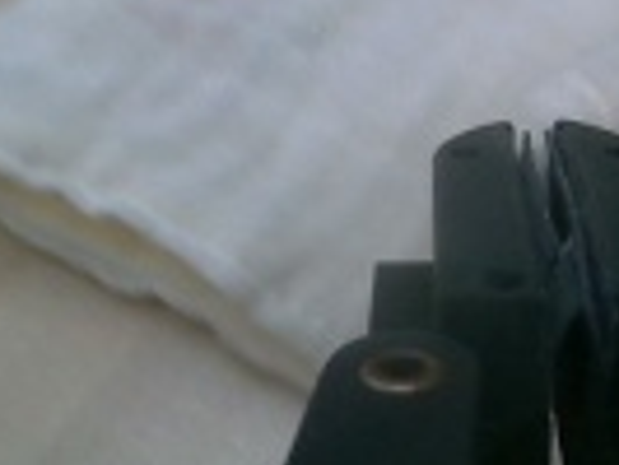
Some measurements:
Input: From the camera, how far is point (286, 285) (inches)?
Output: Approx. 5.1 in
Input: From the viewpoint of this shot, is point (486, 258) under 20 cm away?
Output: Yep
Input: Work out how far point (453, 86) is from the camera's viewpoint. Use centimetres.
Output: Approx. 15.0 cm
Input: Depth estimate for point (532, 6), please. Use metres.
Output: Approx. 0.160 m
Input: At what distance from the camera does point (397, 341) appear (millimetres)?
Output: Approx. 76 mm
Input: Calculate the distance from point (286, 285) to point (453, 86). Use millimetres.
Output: Approx. 43 mm
